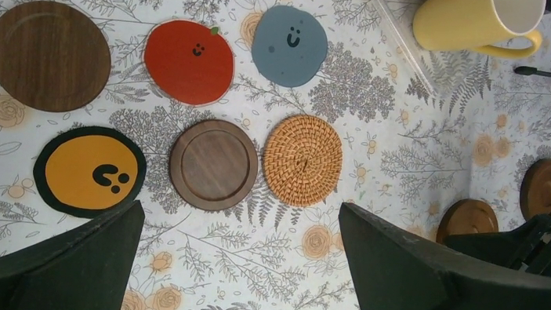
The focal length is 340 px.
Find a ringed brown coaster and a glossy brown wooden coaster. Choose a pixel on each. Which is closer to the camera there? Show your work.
Ringed brown coaster: at (304, 144), depth ≈ 36.5 cm
Glossy brown wooden coaster: at (470, 218), depth ≈ 46.1 cm
Depths: 36.5 < 46.1
Answer: ringed brown coaster
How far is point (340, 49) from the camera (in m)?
0.379
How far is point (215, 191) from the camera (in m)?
0.334
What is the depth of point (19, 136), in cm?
27.8
